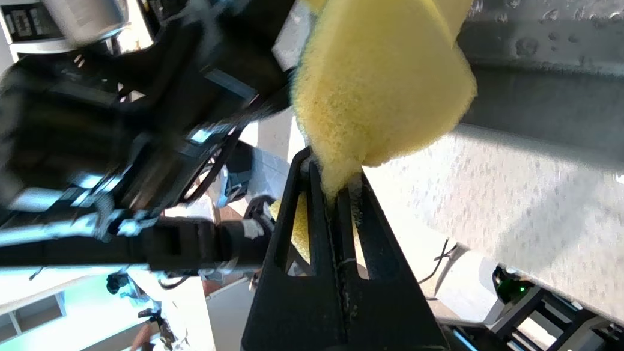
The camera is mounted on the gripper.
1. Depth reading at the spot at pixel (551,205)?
Roughly 27.1 cm
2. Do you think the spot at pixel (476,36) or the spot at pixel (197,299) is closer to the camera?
The spot at pixel (476,36)
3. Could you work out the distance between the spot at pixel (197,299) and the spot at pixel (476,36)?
Roughly 138.4 cm
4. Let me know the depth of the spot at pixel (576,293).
Roughly 27.4 cm
